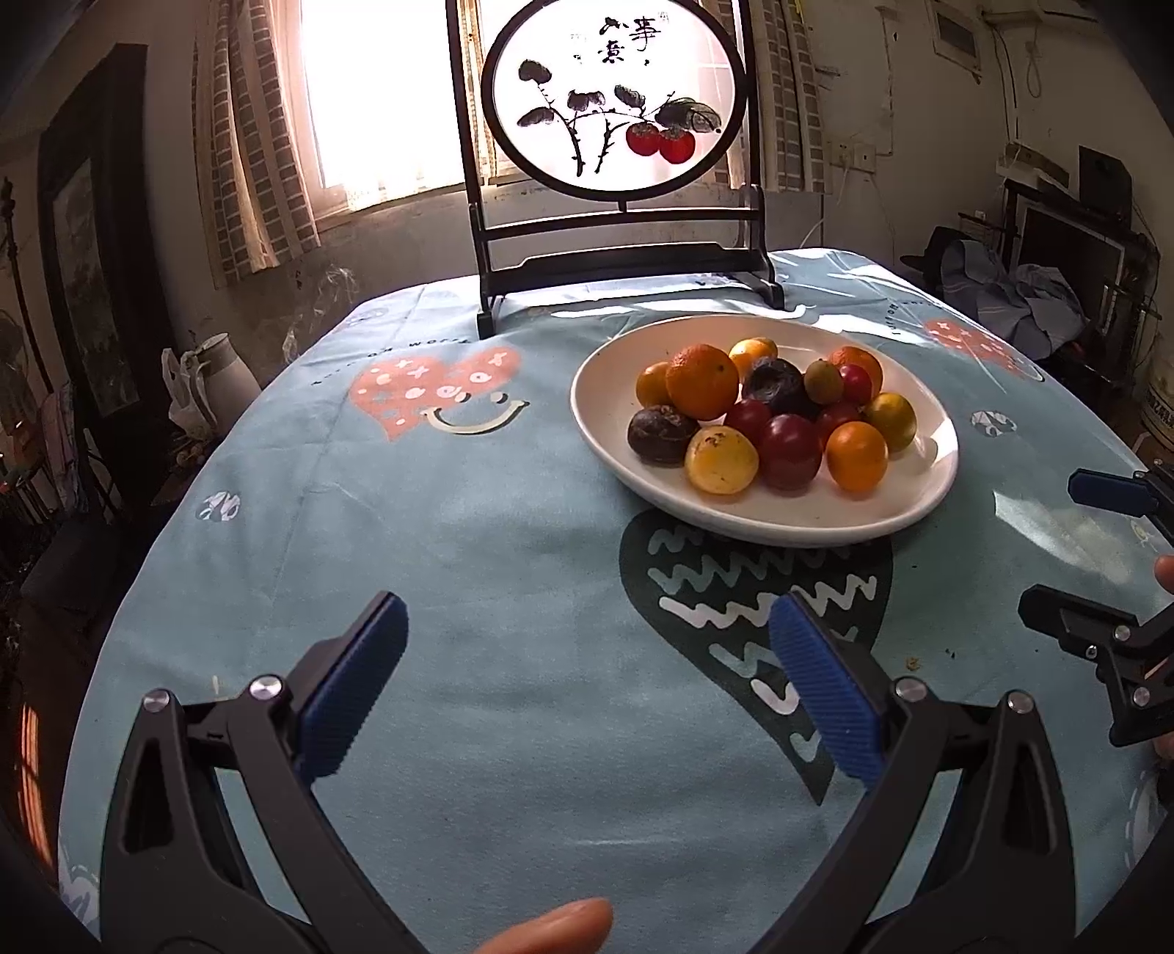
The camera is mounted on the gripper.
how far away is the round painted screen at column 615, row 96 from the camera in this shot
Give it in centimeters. 38.3
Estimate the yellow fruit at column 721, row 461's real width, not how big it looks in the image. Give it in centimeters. 3.8
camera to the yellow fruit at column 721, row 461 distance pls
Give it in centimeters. 21.4
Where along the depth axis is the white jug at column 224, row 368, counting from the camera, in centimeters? 70.2
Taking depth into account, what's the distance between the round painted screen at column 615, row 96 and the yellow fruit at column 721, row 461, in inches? 17.7
